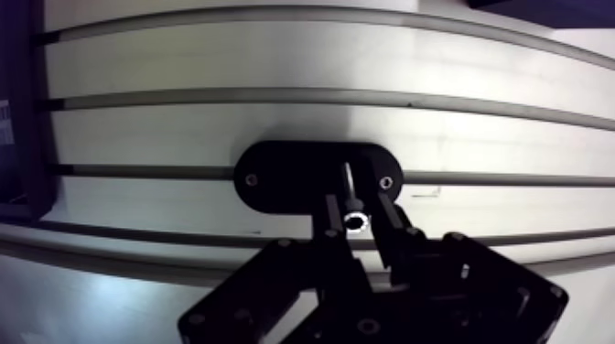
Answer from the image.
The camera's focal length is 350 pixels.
How far does the camera sit from pixel [435, 48]? Reply in plain English. Looks like 19.2 centimeters.
Estimate the distance between the camera and the counter at [274, 128]. Reply in plain English. Looks like 21.3 centimeters.
At what distance from the camera does the small screw at [251, 180] appear? Reply in plain English. Somewhere near 21.1 centimeters.
Using depth, how far is the small screw at [251, 180] from the black oval holder at [283, 178]? Reply in plain English. Roughly 1.9 centimeters in a straight line.
Depth estimate for the black oval holder at [283, 178], please. Reply in plain English. That's 21.1 centimeters.
What's the 3D distance the counter at [274, 128] to pixel [304, 88]? Reply in plain English. Just about 3.1 centimeters.
